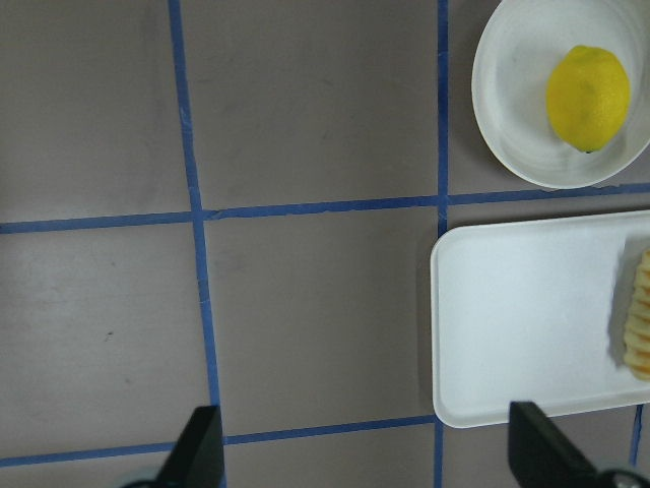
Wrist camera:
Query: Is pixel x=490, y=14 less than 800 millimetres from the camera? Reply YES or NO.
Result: YES.
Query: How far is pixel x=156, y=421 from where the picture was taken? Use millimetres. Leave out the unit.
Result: 483
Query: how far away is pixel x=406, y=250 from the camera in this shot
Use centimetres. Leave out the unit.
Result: 47.2
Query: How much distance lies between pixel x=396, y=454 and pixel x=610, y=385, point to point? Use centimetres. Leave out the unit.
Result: 25.5
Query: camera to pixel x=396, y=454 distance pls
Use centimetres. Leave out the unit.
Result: 52.2
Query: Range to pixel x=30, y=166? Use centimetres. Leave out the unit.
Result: 41.8
